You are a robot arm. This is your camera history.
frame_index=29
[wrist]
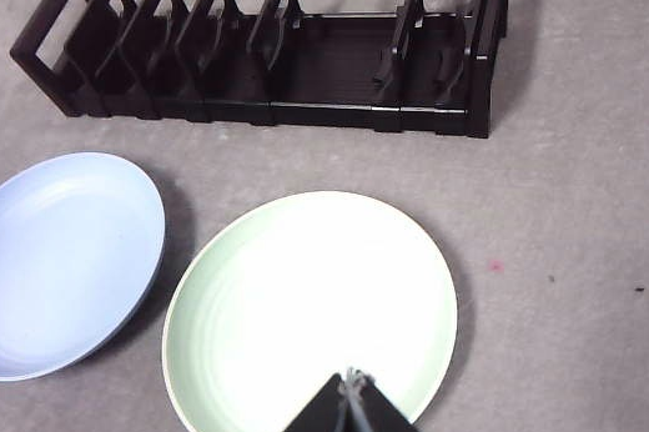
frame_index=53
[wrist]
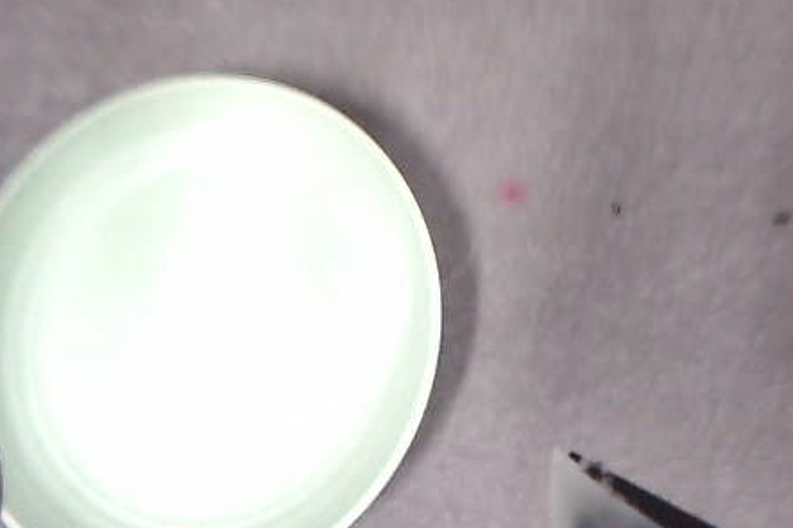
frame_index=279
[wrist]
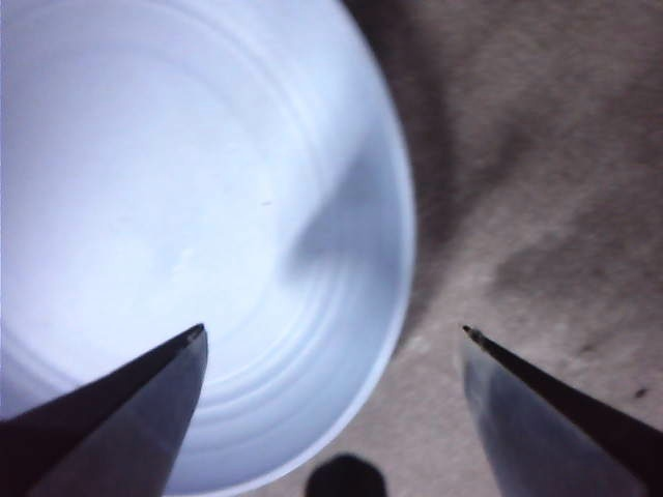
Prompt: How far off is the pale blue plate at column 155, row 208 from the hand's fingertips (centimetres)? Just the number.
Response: 8.3

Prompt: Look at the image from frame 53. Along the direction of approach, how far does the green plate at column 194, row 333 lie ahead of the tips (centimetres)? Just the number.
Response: 20.1

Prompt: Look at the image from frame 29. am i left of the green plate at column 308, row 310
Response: Nope

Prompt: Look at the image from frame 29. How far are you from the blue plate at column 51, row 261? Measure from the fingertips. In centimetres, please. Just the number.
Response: 42.5

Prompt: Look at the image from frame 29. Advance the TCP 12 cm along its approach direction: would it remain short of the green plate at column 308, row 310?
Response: Yep

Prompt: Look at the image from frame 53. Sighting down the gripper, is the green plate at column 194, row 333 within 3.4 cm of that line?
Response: Nope

